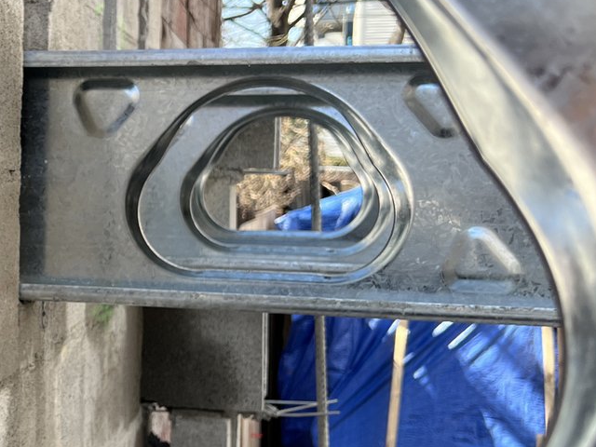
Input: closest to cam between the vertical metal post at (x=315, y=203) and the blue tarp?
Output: The vertical metal post
